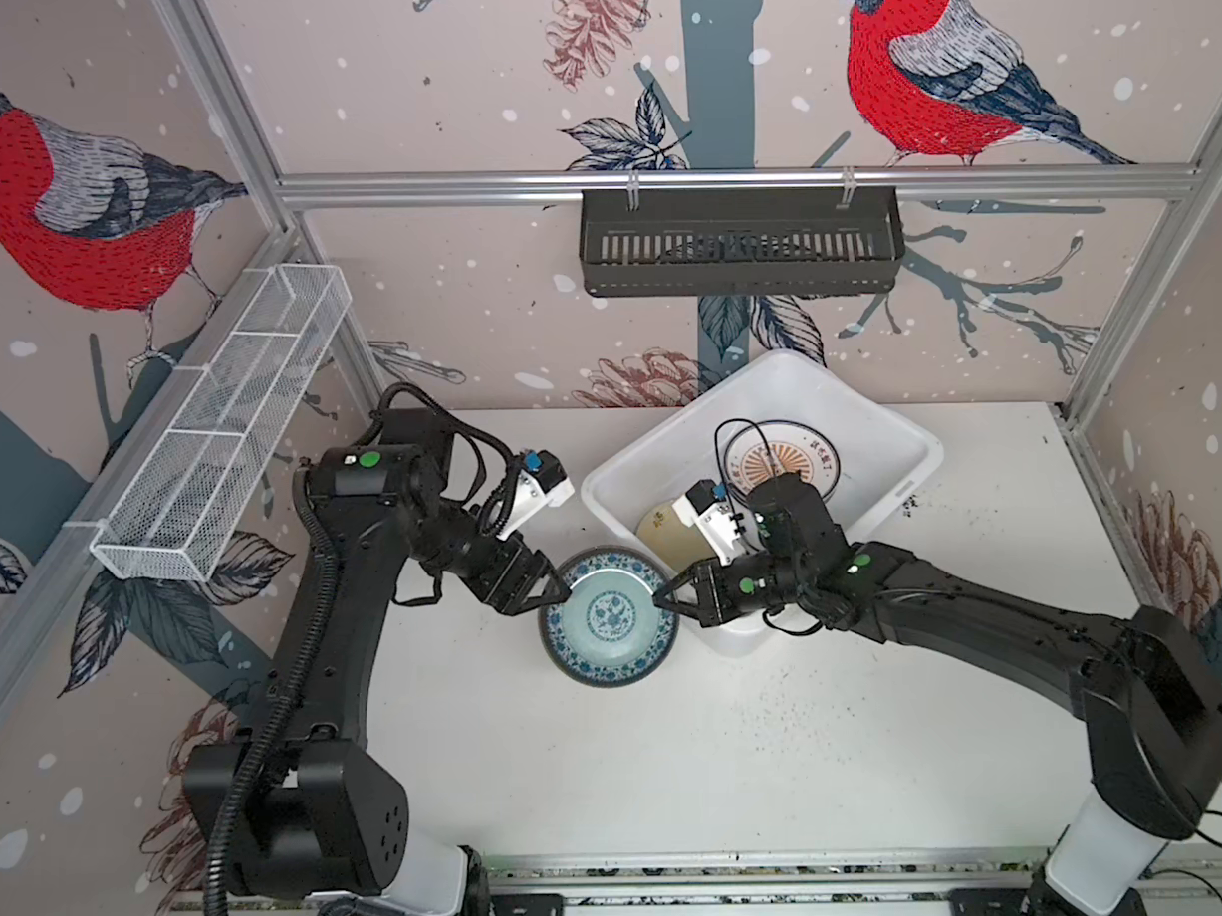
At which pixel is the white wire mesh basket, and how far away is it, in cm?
(191, 489), 73.9 cm
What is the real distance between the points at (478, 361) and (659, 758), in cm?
69.6
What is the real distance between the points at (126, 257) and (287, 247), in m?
0.235
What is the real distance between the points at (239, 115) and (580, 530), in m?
0.669
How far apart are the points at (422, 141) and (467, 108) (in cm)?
7.4
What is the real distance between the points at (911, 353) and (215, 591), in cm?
104.5
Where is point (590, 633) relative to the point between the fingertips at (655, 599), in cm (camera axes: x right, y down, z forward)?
-7.1, 3.5, -1.1
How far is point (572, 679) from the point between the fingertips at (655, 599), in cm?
12.2
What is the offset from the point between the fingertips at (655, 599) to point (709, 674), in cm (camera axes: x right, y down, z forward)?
6.2, 12.0, 13.6
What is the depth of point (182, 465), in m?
0.752
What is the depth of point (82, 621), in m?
0.675
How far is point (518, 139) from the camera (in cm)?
91.9
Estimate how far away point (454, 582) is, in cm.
69.2
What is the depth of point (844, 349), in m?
1.197
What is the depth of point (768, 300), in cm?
112.4
